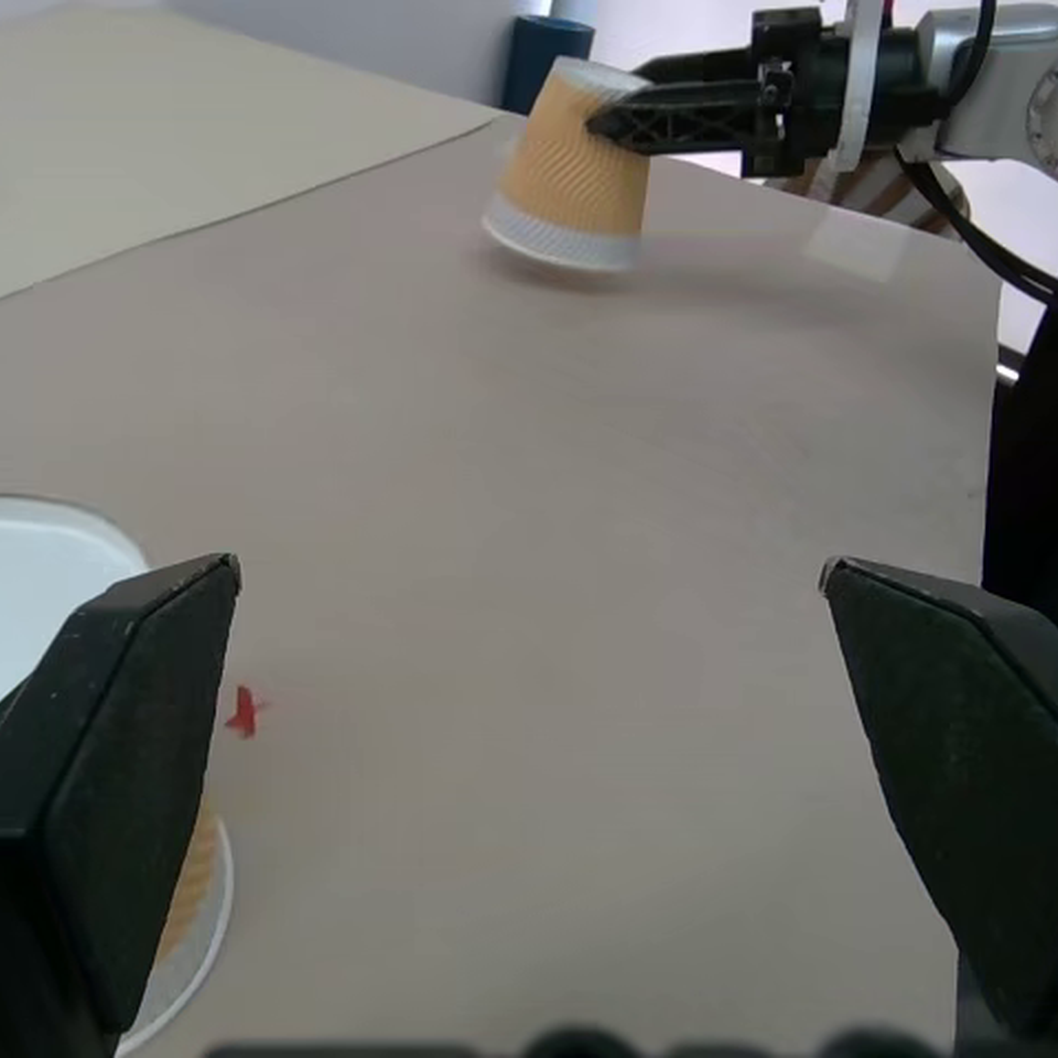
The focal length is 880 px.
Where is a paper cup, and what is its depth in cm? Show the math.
Position in the image: (567, 208)
Opposite edges: (517, 149), (647, 182)
Size in the image = √((647 − 517)² + (182 − 149)²) = 134 px
Real size ≈ 6.6 cm
Depth = focal length × real size ÷ size in the image = 880 × 6.6 ÷ 134 = 43.3 cm
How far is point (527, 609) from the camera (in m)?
0.259
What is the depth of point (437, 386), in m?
0.356
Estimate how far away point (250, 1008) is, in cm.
16.3
